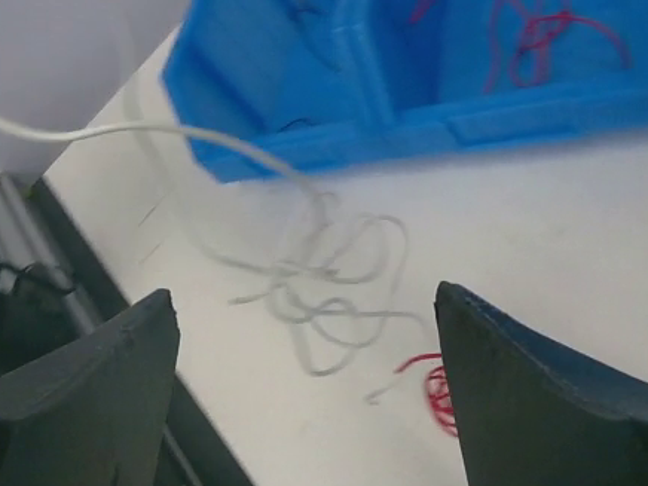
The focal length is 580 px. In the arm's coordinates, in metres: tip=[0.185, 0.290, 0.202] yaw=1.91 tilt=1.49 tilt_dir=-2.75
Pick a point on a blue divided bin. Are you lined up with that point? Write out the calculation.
Blue divided bin: at (302, 58)
Where the gripper would land, going straight down: (496, 456)
Error right in the picture ≈ -0.110 m
Error up in the picture ≈ 0.347 m
Picture right, in the arm's axes = (cos(yaw), sin(yaw)) = (cos(1.91), sin(1.91)) = (-0.333, 0.943)
Picture up, in the arm's axes = (-sin(yaw), cos(yaw)) = (-0.943, -0.333)
Move = error right × picture right + error up × picture up = -0.110 × (-0.333, 0.943) + 0.347 × (-0.943, -0.333) = (-0.291, -0.219) m
New position = tip + move = (0.185, 0.290) + (-0.291, -0.219) = (-0.106, 0.071) m
Length of the move = √((-0.291)² + (-0.219)²) = 0.364 m
Lined up (within 0.02 m)? 0.364 ≥ 0.02, so no
